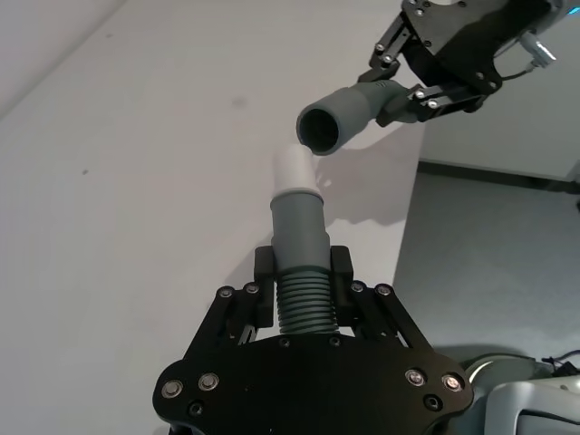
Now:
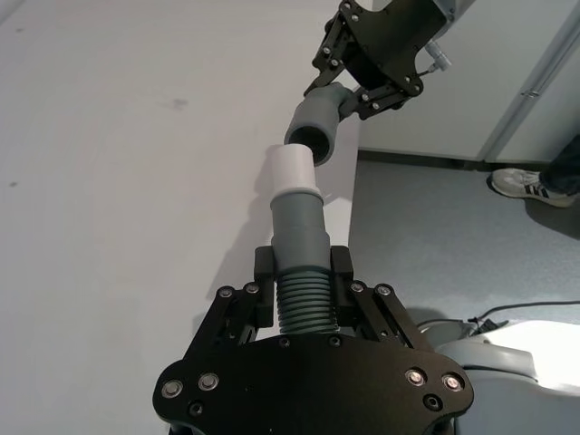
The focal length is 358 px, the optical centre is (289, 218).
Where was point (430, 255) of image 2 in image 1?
[500, 281]
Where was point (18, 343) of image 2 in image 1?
[65, 325]
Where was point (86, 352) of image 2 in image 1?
[122, 342]
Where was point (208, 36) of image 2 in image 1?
[274, 42]
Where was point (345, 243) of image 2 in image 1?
[395, 259]
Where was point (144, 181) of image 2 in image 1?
[196, 181]
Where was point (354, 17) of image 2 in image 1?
[418, 12]
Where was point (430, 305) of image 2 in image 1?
[495, 337]
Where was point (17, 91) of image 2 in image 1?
[96, 92]
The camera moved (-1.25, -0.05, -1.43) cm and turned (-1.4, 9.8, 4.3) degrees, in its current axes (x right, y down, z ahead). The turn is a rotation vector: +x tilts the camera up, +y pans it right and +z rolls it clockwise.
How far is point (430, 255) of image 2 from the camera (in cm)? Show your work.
Match in image 1: (500, 281)
Lens distortion: small
With the camera's turn undone = (500, 281) rotated by (1.4, -9.8, -4.3) degrees = (427, 255)
Disparity in x = 427 - 430 = -3 px, too small to triangulate
Depth ≈ 111.0 cm
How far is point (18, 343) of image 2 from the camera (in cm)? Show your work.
Match in image 1: (65, 325)
Lens distortion: small
With the camera's turn undone = (65, 325) rotated by (1.4, -9.8, -4.3) degrees = (-19, 350)
Disparity in x = -19 - 18 = -37 px
Pixels from centre = -19 - 289 = -308 px
Depth = (focal length * move right - pixels from centre * move ahead) / disparity = (358 * (-1.25) - (-308) * (-1.43)) / (-37) = (-447.5 - 440.44) / (-37) = -887.94 / (-37) = 24.0 cm
